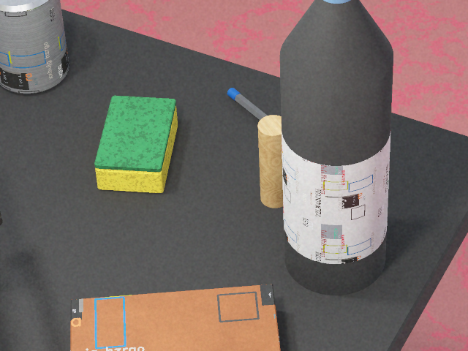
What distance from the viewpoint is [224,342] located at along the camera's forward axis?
134.0 centimetres

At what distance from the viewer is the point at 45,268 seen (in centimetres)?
145.0

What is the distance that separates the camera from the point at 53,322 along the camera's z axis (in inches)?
55.33

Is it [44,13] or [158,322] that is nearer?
[158,322]

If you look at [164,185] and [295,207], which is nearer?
[295,207]

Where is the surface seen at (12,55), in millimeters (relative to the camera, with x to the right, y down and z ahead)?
(-210, -114, 1574)

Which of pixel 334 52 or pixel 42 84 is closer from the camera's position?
pixel 334 52

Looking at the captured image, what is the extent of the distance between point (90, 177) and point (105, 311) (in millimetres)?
197

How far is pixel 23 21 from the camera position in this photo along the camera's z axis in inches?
60.81

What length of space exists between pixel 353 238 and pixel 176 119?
267mm

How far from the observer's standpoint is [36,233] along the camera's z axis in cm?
148.0

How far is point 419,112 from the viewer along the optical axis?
261.0cm

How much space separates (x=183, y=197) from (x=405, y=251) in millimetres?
209

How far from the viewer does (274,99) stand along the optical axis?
5.230 ft

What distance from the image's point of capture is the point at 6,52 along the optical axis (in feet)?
5.165

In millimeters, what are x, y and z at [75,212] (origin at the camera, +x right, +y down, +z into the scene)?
(-143, 33, 1497)

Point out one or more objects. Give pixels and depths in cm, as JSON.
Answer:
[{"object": "cylinder", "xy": [270, 161], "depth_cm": 145.0}]

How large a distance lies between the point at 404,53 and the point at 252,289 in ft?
4.569
